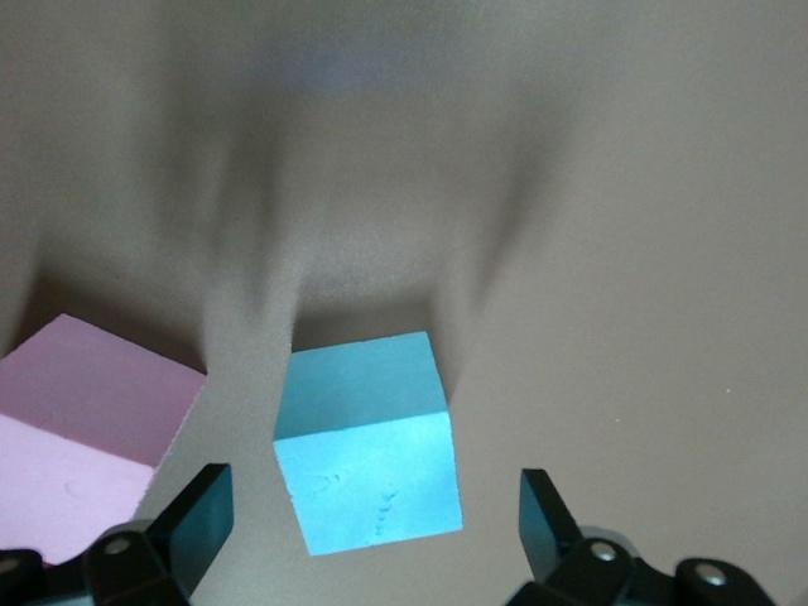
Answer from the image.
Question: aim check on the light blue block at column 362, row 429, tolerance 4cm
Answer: Yes.

